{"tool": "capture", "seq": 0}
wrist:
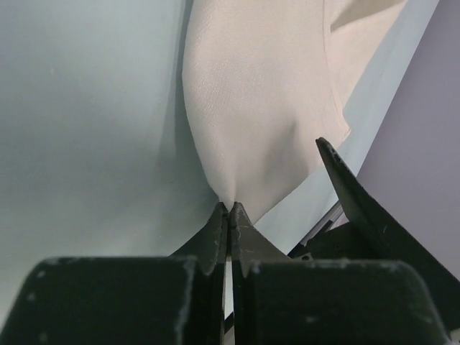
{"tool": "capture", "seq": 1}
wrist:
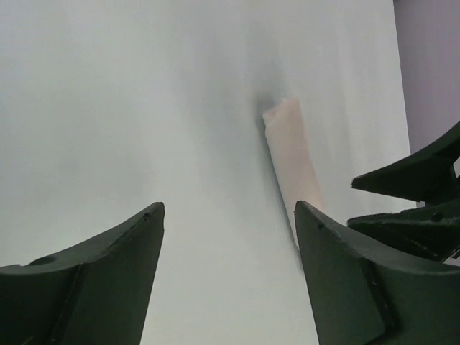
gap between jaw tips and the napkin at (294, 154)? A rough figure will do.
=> approximately 273 mm
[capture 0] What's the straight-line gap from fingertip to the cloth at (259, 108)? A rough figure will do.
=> approximately 67 mm
